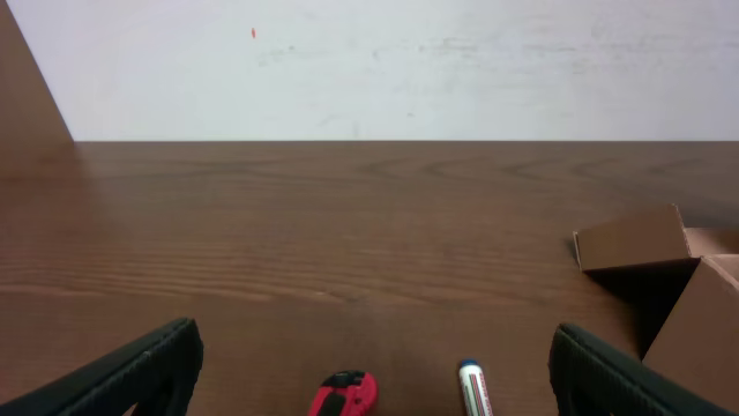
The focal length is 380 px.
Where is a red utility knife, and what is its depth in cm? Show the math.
Pixel: (348, 392)
Edge pixels: (316, 393), (377, 393)
Span in the image = 377 − 316 = 61 px
Actual span ≈ 3.9 cm
Distance = focal length × actual span / span in the image = 380 × 3.9 / 61 = 24.3 cm
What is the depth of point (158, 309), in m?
0.320
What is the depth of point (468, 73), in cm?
53.3
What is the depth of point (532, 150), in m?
0.570
